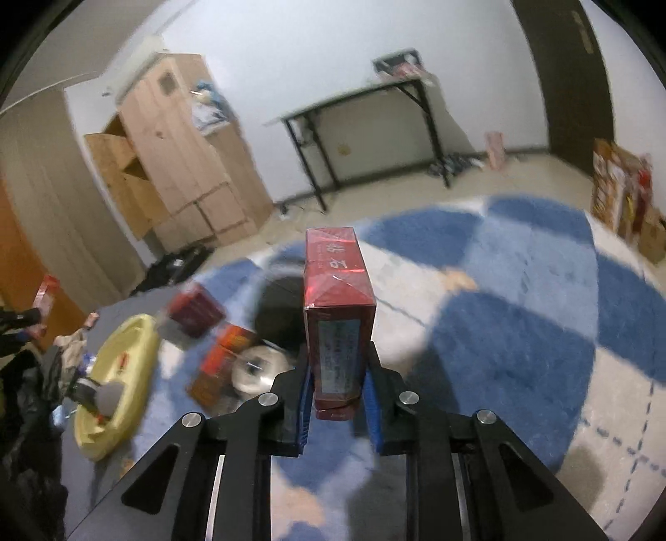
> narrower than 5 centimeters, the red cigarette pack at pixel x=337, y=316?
Yes
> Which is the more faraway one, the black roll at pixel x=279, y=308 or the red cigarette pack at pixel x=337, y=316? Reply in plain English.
Looking at the black roll at pixel x=279, y=308 and the red cigarette pack at pixel x=337, y=316, the one further back is the black roll.
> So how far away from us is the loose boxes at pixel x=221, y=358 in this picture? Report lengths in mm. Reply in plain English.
From where the picture was taken, the loose boxes at pixel x=221, y=358 is about 239 millimeters away.
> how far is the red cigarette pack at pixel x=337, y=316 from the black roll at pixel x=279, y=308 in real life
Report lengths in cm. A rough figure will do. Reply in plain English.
A string stretched from the black roll at pixel x=279, y=308 to the red cigarette pack at pixel x=337, y=316 would measure 12 centimeters.
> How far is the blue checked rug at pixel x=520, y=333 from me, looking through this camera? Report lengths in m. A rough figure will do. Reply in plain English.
Seen from the camera, the blue checked rug at pixel x=520, y=333 lies at a depth of 0.15 meters.
